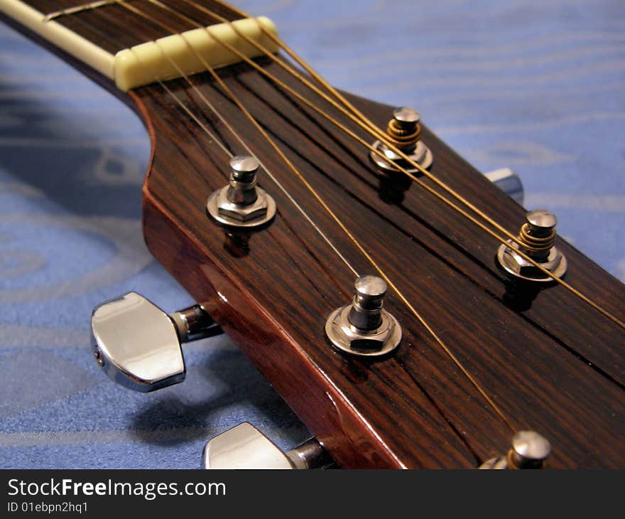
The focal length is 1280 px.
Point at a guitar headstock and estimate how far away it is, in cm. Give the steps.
Position in the image: (416, 259)
Edge pixels: (132, 95), (615, 451)
Size in the image = √((615 - 132)² + (451 - 95)²) = 600 px
Physical size ≈ 13.9 cm
Depth = focal length · physical size / size in the image = 1280 · 13.9 / 600 = 29.7 cm
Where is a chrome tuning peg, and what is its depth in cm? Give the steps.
Position in the image: (260, 451)
Edge pixels: (204, 447), (331, 458)
Size in the image = √((331 - 204)² + (458 - 447)²) = 127 px
Physical size ≈ 2.7 cm
Depth = focal length · physical size / size in the image = 1280 · 2.7 / 127 = 27.2 cm
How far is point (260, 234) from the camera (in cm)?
30.9
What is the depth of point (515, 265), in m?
0.302
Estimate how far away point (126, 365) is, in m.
0.292
